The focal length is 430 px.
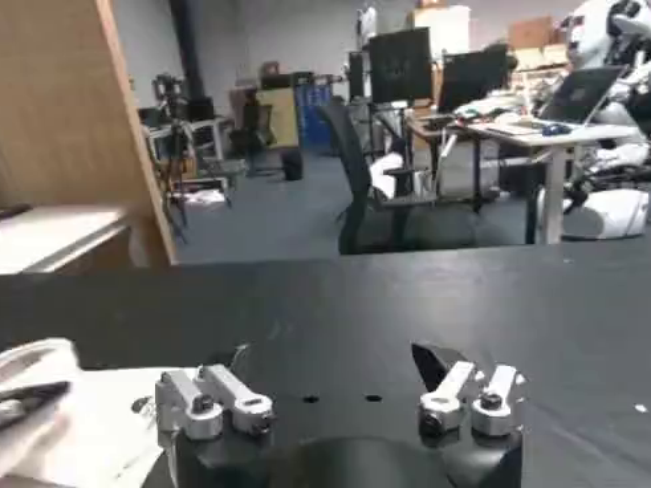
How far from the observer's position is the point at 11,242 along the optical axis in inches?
40.71

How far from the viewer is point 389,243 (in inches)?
65.53

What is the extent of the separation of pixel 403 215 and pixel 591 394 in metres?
1.236

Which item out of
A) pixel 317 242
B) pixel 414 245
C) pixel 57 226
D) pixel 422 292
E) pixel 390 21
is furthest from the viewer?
pixel 390 21

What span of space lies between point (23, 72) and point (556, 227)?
6.459ft

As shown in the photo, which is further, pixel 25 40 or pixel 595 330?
pixel 25 40

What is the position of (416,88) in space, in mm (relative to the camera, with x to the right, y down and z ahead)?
(465, -793, 2225)

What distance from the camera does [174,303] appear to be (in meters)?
0.592

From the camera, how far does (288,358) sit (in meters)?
0.442

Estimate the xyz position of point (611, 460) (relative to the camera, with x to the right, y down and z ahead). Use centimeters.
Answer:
(19.4, 14.7, 29.4)

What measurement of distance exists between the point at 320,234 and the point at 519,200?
1629 millimetres

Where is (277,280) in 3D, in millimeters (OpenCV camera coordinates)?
(-70, 53, 631)

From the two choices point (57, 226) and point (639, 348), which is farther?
point (57, 226)

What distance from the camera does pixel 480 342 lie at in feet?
1.429

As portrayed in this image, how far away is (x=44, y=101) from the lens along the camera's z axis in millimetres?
1416

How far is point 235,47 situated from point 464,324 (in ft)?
23.617

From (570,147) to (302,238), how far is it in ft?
7.142

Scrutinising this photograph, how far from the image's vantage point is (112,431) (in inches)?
13.74

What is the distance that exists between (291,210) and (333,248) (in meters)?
1.164

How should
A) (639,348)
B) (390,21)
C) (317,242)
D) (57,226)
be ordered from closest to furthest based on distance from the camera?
1. (639,348)
2. (57,226)
3. (317,242)
4. (390,21)

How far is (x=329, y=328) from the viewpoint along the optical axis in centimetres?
49.0

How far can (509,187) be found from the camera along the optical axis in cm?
381.9

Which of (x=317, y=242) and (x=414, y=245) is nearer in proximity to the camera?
(x=414, y=245)
